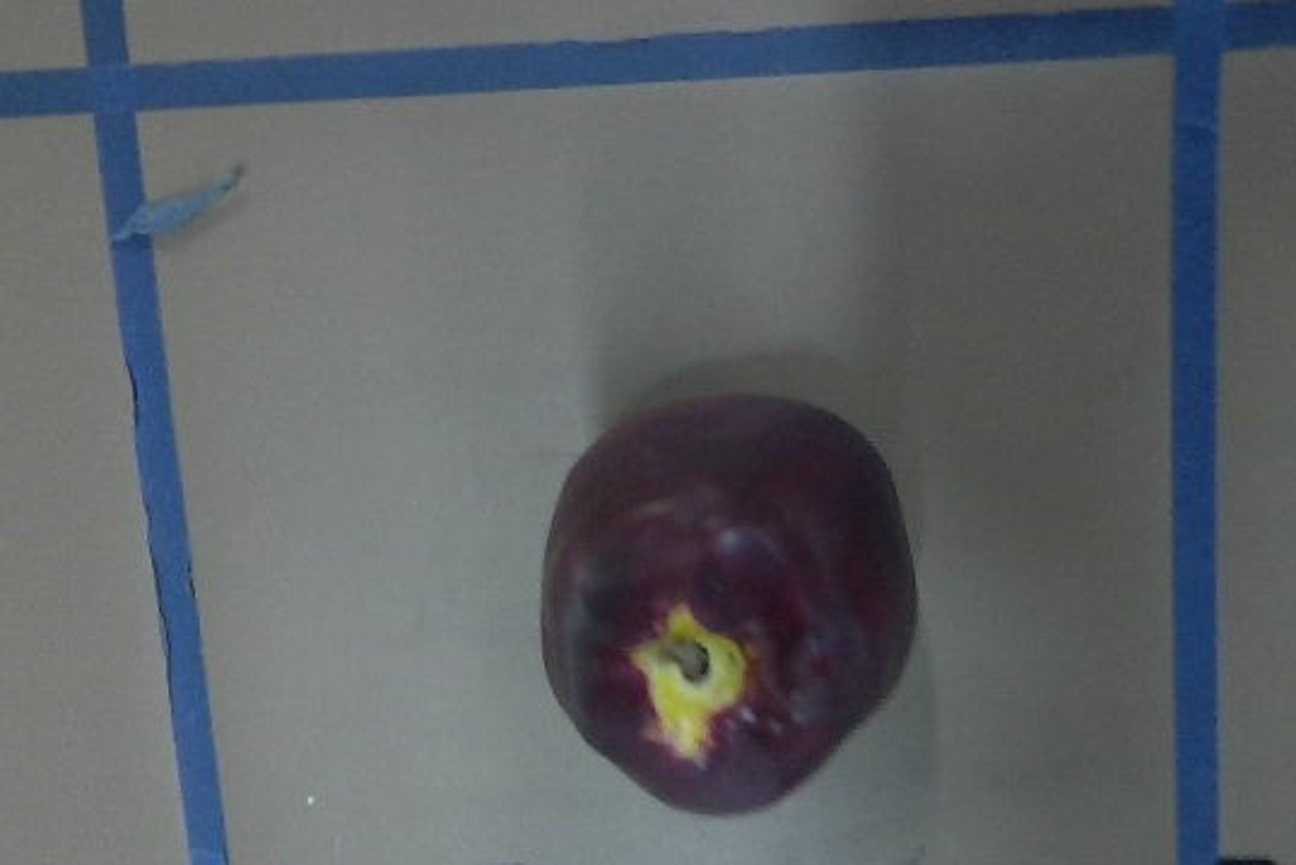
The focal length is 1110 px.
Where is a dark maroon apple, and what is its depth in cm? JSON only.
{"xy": [731, 579], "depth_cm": 20.0}
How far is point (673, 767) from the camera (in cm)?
20.7
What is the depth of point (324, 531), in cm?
25.3
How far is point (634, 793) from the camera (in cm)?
26.1
